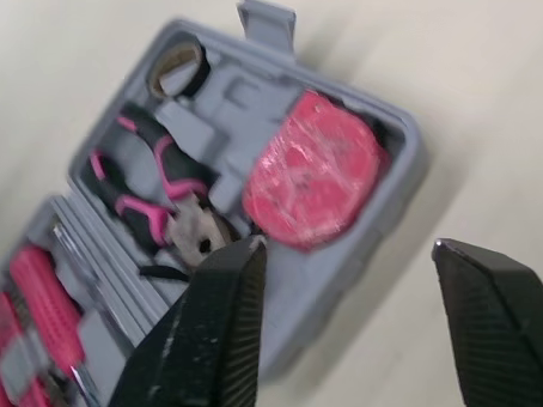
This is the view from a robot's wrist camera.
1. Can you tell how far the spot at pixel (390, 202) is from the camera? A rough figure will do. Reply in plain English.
16 centimeters or so.
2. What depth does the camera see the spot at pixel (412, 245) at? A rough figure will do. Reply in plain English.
Approximately 16 centimeters.
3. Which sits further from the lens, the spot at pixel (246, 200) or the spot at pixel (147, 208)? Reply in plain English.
The spot at pixel (147, 208), it's more distant.
